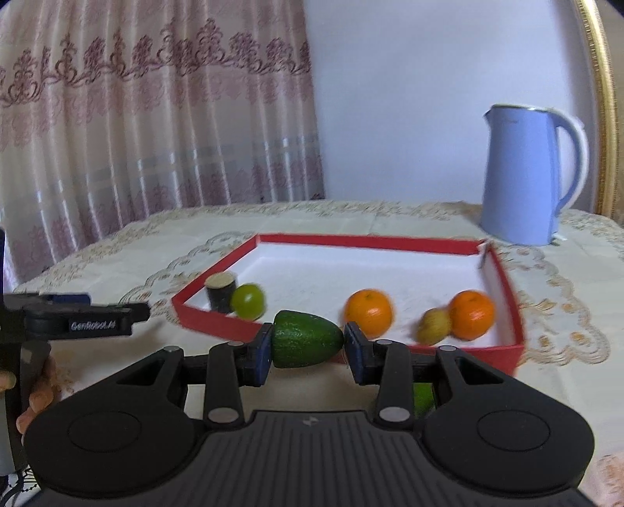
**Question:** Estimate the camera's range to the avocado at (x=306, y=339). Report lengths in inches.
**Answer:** About 4.9 inches from the camera.

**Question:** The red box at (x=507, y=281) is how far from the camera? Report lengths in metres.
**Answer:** It's about 0.230 metres away.

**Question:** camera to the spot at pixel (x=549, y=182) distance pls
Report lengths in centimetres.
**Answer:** The camera is 33.2 centimetres from the spot at pixel (x=549, y=182).

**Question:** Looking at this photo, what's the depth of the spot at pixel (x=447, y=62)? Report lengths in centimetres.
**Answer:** Looks like 80.1 centimetres.

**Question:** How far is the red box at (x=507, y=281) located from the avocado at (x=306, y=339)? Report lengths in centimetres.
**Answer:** About 21.6 centimetres apart.

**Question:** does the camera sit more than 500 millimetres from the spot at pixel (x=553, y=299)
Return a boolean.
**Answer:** false

